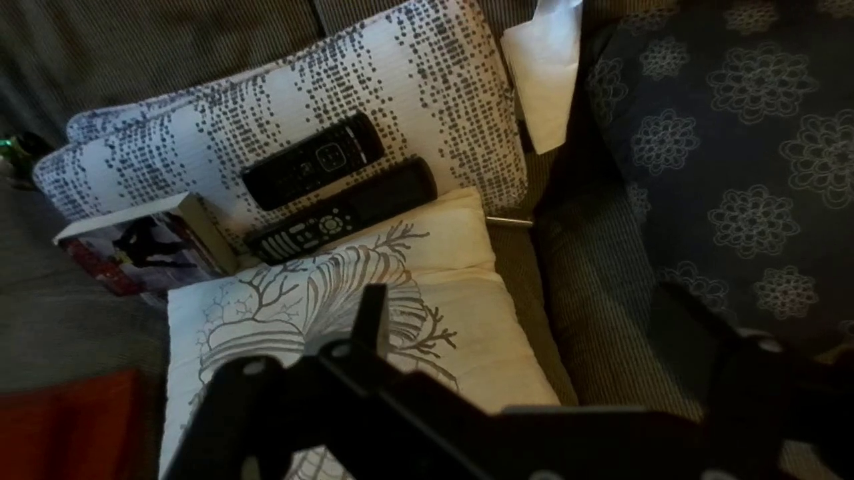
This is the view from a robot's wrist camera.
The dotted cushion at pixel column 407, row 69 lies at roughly 52 cm from the camera.
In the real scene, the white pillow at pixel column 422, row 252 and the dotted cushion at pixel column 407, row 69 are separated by 20 cm, point to point.
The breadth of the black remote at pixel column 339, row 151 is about 5 cm.
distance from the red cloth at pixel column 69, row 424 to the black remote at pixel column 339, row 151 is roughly 48 cm
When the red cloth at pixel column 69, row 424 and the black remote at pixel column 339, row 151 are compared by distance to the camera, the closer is the black remote.
